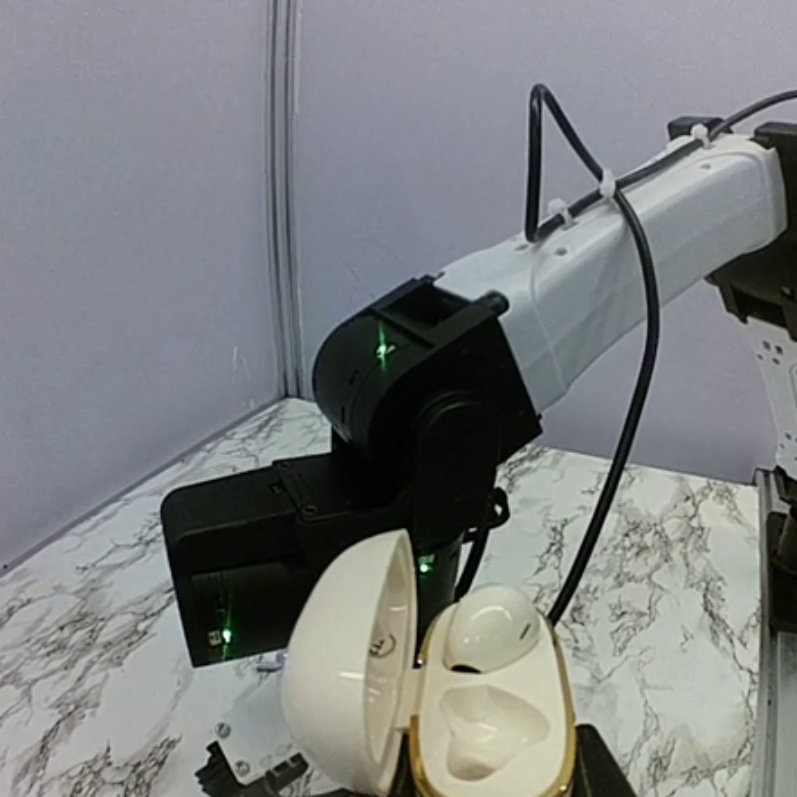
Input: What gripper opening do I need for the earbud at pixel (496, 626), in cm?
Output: 1.5 cm
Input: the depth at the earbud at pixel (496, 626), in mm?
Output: 94 mm
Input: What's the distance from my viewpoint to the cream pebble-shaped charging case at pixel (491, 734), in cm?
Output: 7.8 cm
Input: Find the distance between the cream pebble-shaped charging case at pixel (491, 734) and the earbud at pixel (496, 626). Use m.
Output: 0.020 m
